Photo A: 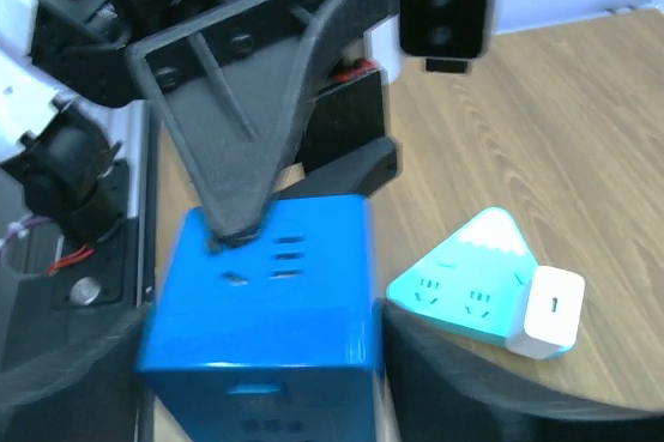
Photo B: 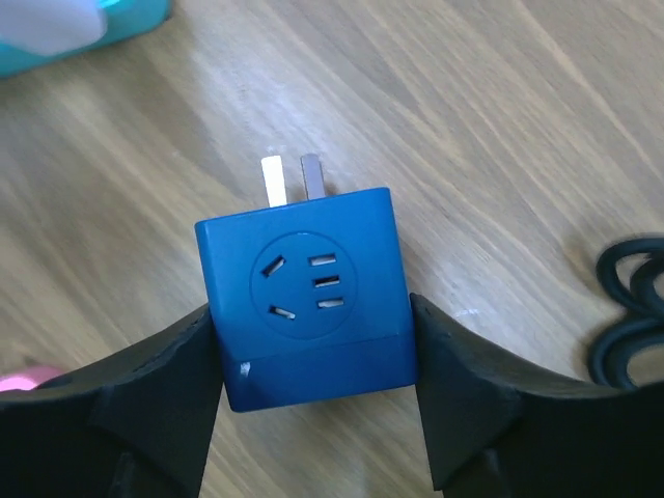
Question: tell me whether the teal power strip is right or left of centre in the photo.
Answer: left

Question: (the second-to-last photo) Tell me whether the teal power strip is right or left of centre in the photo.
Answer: right

